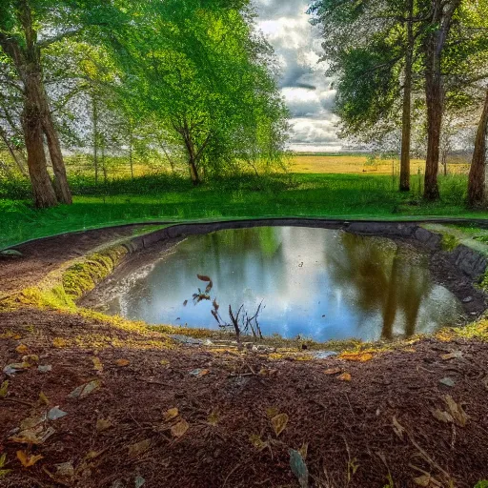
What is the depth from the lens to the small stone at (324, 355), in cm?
409.4
